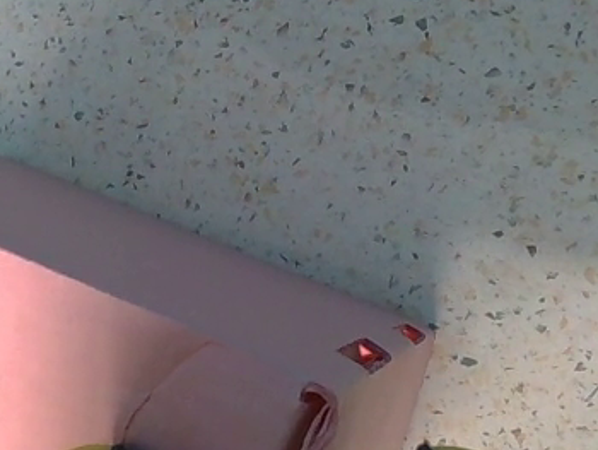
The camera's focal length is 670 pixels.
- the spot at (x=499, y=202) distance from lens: 16.7 cm
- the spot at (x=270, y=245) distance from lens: 18.5 cm
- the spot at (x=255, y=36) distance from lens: 19.2 cm
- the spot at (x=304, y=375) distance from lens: 8.8 cm
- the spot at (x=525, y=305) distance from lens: 16.3 cm
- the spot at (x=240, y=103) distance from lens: 19.2 cm
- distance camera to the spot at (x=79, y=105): 21.0 cm
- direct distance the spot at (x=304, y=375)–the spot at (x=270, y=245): 9.9 cm
